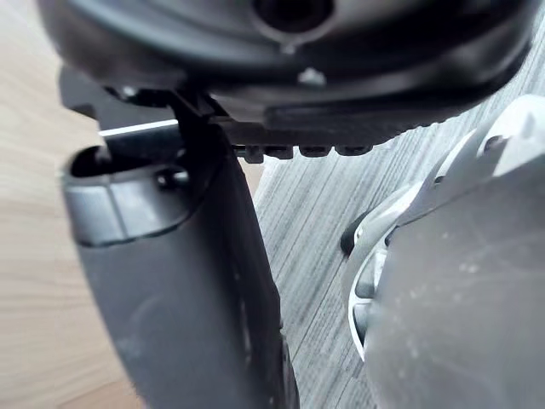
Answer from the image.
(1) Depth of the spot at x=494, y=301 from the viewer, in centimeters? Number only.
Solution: 7.6
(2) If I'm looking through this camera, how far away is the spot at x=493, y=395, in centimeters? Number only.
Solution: 6.8
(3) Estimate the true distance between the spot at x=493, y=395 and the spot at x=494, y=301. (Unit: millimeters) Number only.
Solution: 26
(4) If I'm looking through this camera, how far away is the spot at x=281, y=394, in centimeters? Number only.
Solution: 7.0
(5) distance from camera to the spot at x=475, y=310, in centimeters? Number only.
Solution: 8.2
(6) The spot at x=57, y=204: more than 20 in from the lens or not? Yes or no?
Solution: no
